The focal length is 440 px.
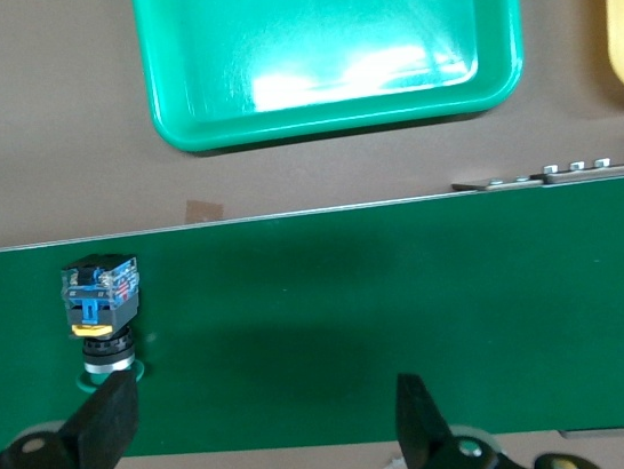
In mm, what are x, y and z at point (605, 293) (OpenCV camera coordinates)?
(169, 34, 259)

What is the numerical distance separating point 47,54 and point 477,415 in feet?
1.302

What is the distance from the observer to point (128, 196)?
341mm

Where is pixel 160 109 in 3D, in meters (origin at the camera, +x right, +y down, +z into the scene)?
(-0.107, -0.088, 0.305)

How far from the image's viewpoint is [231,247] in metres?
0.268

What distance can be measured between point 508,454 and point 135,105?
393 mm

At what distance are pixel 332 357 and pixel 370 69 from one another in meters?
0.199

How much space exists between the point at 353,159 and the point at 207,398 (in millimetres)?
192

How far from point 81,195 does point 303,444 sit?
9.82 inches

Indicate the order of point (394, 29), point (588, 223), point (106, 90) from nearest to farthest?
point (588, 223) < point (394, 29) < point (106, 90)

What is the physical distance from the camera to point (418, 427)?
0.121m

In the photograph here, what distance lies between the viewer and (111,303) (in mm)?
246

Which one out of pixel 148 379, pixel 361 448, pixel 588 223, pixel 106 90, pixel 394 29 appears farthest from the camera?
pixel 361 448

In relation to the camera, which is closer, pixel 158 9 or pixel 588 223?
pixel 588 223

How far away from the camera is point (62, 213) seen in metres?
0.347

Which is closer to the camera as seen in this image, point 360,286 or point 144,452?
point 360,286

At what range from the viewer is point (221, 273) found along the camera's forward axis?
0.271 metres

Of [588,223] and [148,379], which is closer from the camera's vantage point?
[588,223]

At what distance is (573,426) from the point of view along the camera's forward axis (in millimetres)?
271

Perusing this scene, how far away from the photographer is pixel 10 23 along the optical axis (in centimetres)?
32.7

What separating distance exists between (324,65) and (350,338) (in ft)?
0.621

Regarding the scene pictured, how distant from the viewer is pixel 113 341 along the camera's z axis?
0.258 m

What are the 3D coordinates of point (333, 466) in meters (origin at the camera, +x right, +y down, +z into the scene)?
(0.017, 0.188, 0.363)
